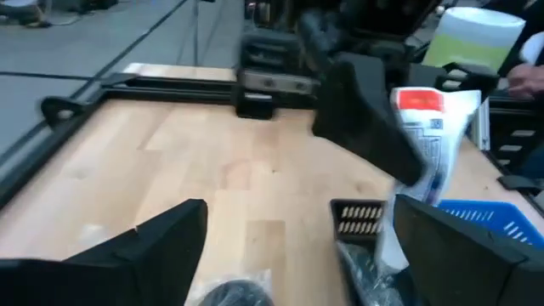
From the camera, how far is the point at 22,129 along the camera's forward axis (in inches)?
68.90

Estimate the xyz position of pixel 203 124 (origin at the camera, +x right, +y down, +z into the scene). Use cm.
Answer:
(-12.8, -5.7, 49.9)

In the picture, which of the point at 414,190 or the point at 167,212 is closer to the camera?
the point at 167,212

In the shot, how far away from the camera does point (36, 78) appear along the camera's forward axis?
2.290 metres

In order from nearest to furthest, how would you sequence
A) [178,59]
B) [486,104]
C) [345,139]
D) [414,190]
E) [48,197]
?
[414,190] < [345,139] < [48,197] < [486,104] < [178,59]

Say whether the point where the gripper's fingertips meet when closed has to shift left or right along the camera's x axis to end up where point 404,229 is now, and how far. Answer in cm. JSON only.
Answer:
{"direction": "right", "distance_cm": 3.6}

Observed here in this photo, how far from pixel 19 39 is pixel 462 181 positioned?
13.296 ft

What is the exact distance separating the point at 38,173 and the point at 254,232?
1.035 ft

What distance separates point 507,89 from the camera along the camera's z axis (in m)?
0.640

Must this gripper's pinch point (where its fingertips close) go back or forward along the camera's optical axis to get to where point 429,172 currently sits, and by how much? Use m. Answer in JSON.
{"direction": "forward", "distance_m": 0.020}

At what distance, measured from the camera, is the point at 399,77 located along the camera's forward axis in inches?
6.69

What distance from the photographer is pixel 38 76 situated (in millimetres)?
2315

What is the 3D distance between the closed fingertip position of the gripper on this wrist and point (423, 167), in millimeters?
64

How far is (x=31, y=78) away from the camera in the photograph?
89.91 inches

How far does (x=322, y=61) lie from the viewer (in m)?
0.167

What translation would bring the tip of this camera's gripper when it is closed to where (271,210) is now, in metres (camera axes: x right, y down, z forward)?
(-0.014, 0.053, 0.254)

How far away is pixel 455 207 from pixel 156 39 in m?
3.498

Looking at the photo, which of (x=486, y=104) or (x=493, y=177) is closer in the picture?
(x=493, y=177)

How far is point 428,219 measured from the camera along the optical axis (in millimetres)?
84

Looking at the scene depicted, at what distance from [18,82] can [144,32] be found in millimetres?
1479

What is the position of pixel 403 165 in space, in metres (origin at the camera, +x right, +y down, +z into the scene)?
(0.062, 0.004, 0.132)

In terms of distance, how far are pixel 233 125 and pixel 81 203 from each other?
259mm

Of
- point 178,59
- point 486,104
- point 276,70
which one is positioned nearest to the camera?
point 276,70

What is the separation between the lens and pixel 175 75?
2.043 feet

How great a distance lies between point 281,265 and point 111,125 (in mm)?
383

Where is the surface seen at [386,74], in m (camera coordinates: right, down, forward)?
(0.069, -0.050, 0.170)

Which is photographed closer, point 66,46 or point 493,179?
point 493,179
